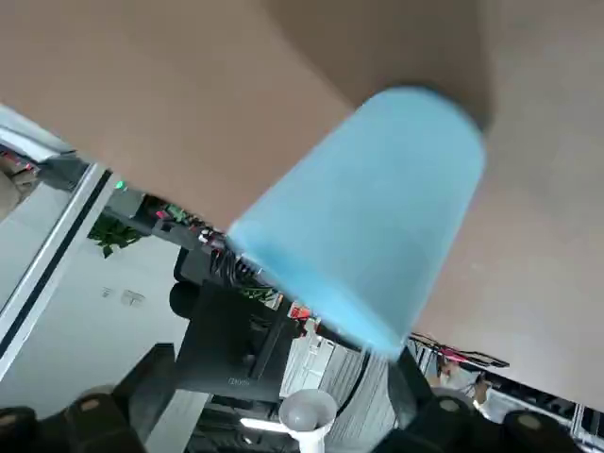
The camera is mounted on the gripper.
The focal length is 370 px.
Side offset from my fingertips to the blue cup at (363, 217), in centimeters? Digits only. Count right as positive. +2.7
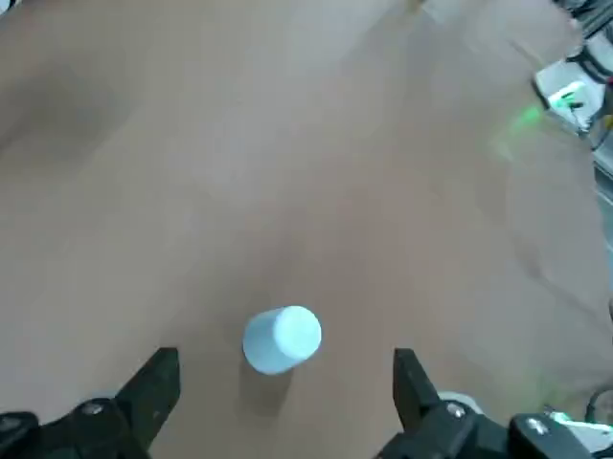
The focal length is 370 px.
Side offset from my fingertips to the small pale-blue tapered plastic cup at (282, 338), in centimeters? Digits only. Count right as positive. -2.3
